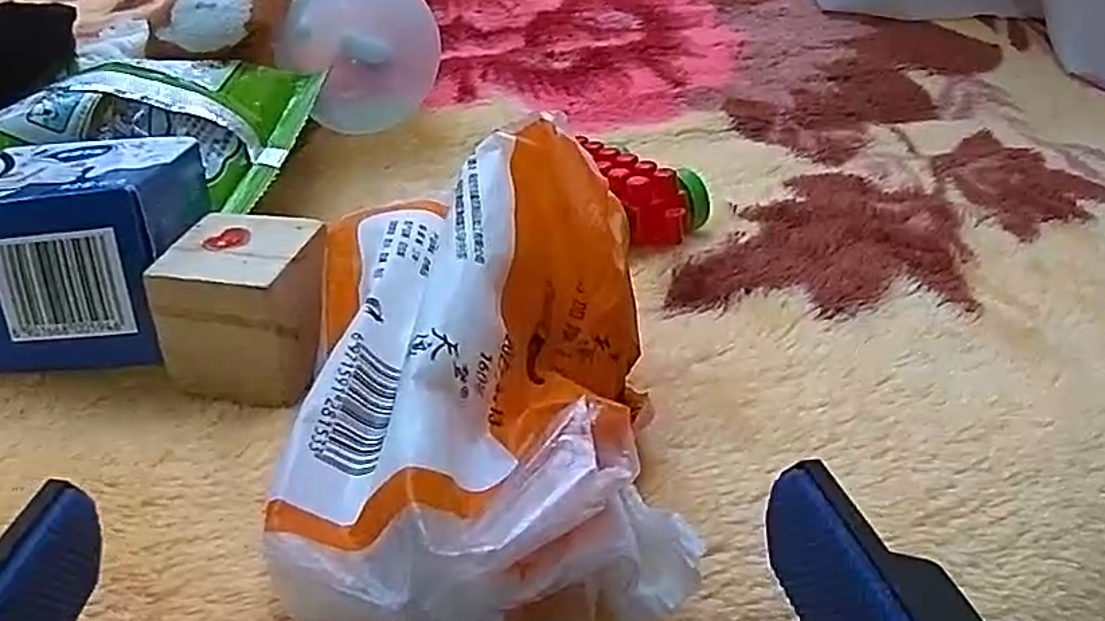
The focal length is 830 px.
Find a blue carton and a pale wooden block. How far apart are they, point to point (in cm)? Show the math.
Blue carton: at (49, 239), depth: about 19.5 cm
Pale wooden block: at (235, 295), depth: about 18.7 cm
Difference across the image: about 5.4 cm
Depth difference = 19.5 - 18.7 = 0.8 cm
Distance = sqrt(difference across the image^2 + depth difference^2) = sqrt(5.4^2 + 0.8^2) = 5.5 cm
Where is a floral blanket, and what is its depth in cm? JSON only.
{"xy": [1101, 355], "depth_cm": 17.8}
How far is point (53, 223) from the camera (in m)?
0.19
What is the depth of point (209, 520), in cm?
16.3
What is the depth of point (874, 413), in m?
0.17
